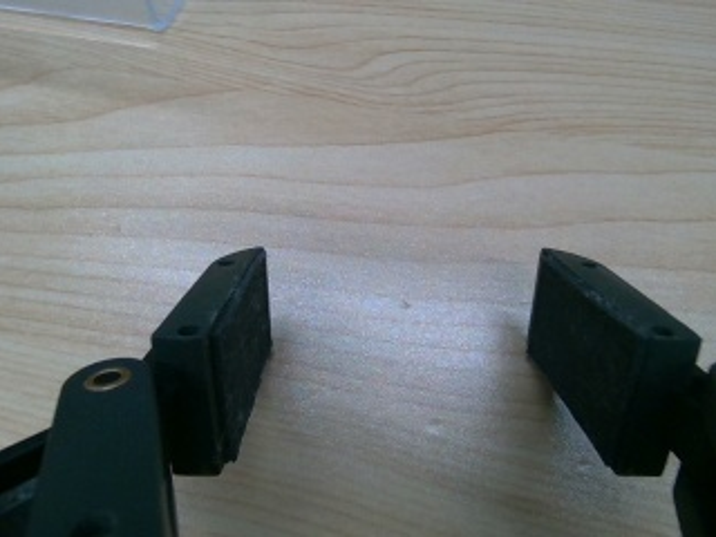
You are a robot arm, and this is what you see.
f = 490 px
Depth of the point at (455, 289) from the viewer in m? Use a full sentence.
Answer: The image puts the point at (455, 289) at a depth of 0.115 m.
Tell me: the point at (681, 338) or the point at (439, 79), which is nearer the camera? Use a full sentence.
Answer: Of the point at (439, 79) and the point at (681, 338), the one nearer the lens is the point at (681, 338).
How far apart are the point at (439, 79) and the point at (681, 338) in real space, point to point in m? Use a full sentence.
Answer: The point at (681, 338) lies at a distance from the point at (439, 79) of about 0.111 m.
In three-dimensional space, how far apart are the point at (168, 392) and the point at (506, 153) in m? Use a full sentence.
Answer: The point at (168, 392) and the point at (506, 153) sit about 0.108 m from each other.
